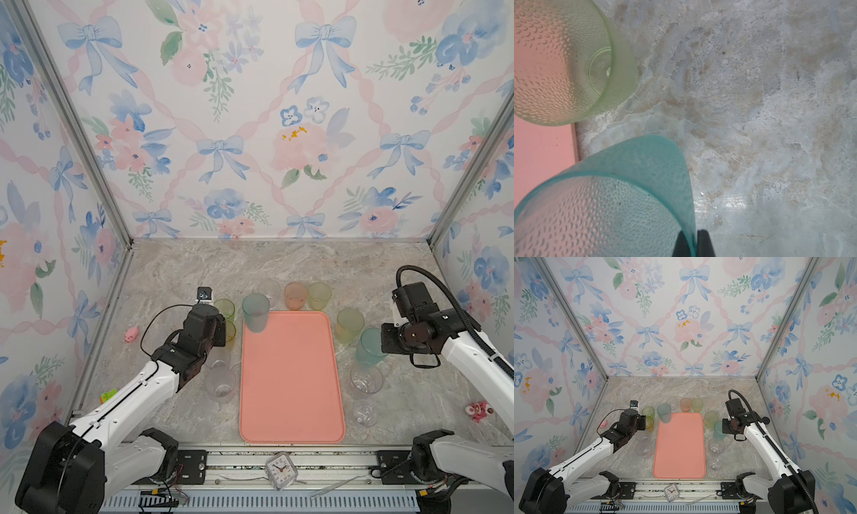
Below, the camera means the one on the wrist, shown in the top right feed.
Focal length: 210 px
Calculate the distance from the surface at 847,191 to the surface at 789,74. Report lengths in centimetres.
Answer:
13.2
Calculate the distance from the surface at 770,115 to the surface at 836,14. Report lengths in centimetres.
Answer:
11.2
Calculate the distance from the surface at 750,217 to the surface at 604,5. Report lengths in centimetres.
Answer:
25.6
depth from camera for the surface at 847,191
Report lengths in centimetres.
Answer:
21.9
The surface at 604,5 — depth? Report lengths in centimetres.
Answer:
21.0
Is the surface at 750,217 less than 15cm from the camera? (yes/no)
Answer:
no
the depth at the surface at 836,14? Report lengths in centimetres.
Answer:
19.9
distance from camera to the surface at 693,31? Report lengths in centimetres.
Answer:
20.9
